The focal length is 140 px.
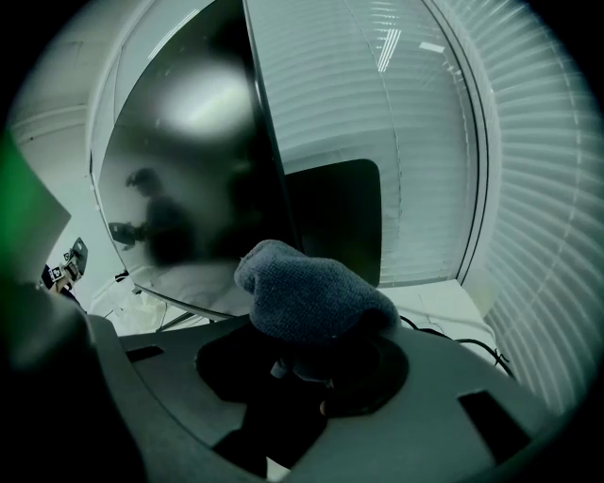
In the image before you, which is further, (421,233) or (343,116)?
(421,233)

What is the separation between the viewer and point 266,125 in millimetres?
69

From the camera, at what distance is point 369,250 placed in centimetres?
21.8

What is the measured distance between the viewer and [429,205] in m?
0.209

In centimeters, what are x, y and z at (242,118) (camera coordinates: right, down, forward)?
(-3.8, -7.5, 6.8)

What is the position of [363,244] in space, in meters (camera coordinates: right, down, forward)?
(0.097, 0.009, 0.216)

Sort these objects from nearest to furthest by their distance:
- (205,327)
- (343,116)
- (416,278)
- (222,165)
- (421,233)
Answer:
(205,327), (222,165), (343,116), (421,233), (416,278)

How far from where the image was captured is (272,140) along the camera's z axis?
0.073 meters

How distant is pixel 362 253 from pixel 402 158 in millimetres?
177

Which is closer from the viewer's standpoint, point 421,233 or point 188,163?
point 188,163

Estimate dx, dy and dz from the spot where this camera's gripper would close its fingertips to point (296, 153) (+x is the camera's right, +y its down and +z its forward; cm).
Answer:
(-0.4, -20.8, 12.8)

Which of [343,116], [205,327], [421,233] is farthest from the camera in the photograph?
[421,233]

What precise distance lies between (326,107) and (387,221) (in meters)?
0.232

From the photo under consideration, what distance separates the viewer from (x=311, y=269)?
0.072 m

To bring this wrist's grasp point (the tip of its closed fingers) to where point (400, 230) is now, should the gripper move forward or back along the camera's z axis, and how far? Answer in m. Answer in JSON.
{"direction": "forward", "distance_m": 0.139}

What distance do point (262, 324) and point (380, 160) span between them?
0.272 m

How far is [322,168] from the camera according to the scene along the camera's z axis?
18.4 centimetres

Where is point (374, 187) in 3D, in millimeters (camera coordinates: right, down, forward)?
(97, -71, 176)

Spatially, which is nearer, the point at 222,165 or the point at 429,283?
the point at 222,165

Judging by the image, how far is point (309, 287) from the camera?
0.228ft

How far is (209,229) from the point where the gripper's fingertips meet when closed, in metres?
0.095

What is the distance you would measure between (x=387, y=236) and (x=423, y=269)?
0.413ft

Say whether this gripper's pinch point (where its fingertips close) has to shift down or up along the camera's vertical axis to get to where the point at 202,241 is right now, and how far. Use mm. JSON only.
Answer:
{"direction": "up", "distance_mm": 51}

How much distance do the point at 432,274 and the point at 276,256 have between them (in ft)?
1.203

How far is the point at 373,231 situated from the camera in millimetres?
203

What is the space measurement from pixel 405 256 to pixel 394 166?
18.2 centimetres

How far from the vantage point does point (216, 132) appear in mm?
75
